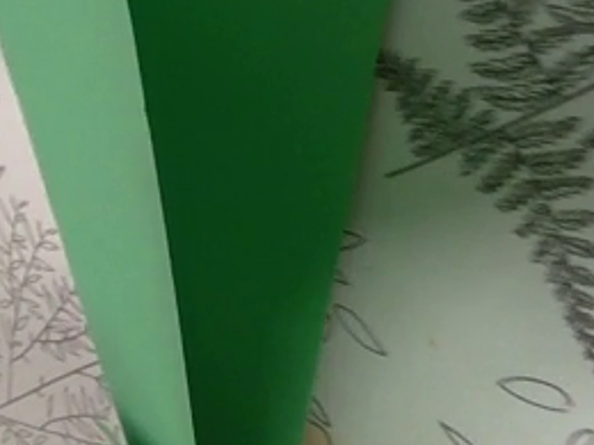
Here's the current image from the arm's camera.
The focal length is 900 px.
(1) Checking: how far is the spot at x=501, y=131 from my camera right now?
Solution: The spot at x=501, y=131 sits about 11.3cm away.
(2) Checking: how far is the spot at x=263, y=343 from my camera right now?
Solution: The spot at x=263, y=343 sits about 12.5cm away.
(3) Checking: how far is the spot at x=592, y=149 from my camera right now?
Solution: The spot at x=592, y=149 sits about 10.6cm away.
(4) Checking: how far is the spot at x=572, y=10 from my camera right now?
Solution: The spot at x=572, y=10 sits about 10.2cm away.
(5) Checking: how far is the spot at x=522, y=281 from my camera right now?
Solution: The spot at x=522, y=281 sits about 11.8cm away.
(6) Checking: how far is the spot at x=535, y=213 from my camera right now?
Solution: The spot at x=535, y=213 sits about 11.3cm away.
